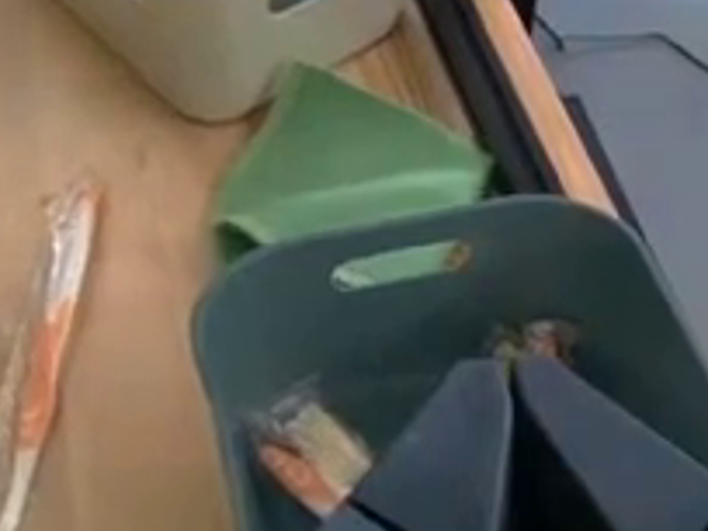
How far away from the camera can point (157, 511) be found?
381 mm

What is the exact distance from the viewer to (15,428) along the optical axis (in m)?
0.398

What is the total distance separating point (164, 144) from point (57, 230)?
0.061m

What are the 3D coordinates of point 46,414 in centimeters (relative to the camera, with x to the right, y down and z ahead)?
(-10.6, 5.1, 40.0)

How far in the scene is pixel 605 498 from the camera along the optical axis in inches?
2.93

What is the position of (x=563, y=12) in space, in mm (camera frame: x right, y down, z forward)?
(348, -419, 1816)

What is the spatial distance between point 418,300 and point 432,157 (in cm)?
9.9

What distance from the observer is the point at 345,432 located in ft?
1.249

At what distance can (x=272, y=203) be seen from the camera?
0.442 m

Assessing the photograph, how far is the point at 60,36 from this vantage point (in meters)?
0.522

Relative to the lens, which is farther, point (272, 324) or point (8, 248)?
point (8, 248)

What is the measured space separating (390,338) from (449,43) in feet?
0.585

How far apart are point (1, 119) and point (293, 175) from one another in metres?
0.135

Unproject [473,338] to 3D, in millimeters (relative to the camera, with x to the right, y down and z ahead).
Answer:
(42, 25, 393)

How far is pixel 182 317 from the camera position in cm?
42.9

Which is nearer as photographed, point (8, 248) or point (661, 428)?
point (661, 428)

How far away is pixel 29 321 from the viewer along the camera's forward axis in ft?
1.398

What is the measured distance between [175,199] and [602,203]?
0.573 feet

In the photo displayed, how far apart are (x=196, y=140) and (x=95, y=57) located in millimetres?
72

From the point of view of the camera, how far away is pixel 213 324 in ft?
1.118
